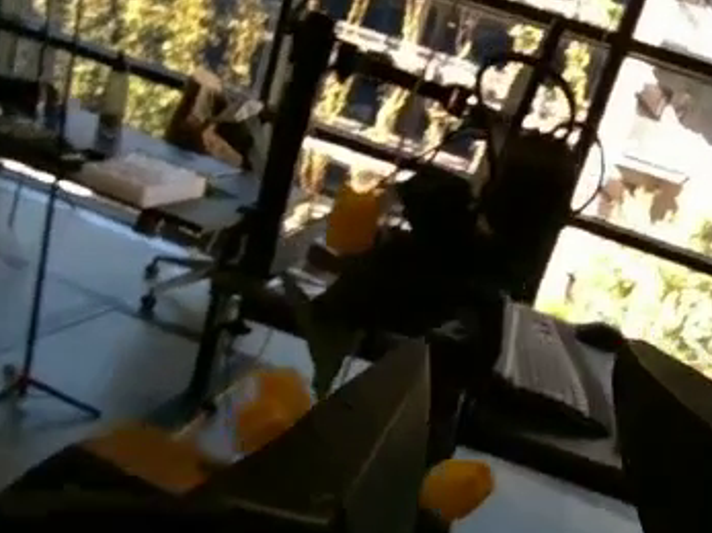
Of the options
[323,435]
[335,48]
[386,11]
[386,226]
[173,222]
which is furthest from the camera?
[386,11]

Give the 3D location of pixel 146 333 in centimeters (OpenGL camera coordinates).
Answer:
(-83.5, -27.0, -283.3)

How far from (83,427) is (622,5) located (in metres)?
2.811

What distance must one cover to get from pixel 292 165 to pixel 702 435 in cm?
95.9

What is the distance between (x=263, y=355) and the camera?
291.3cm

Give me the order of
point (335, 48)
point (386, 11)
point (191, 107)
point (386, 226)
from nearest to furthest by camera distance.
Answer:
1. point (386, 226)
2. point (335, 48)
3. point (191, 107)
4. point (386, 11)

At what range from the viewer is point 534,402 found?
100.3 cm

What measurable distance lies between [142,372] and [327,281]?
168.3 centimetres

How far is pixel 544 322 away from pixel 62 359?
6.107ft

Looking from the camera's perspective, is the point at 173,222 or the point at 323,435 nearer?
the point at 323,435

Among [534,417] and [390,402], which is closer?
[390,402]

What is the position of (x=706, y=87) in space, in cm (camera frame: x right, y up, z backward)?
(164.9, 84.7, -291.8)

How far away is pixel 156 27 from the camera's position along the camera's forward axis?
11.778ft

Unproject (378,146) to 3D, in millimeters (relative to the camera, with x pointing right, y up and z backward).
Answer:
(124, 610, -3392)

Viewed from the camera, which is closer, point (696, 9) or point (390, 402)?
point (390, 402)

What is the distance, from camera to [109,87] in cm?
261.8

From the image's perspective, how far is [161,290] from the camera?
3206 mm

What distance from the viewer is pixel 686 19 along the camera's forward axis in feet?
9.448

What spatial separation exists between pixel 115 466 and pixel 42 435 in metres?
1.518

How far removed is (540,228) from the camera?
497 millimetres

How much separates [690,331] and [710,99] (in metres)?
1.150

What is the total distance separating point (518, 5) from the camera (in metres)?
3.100

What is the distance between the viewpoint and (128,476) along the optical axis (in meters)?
0.756
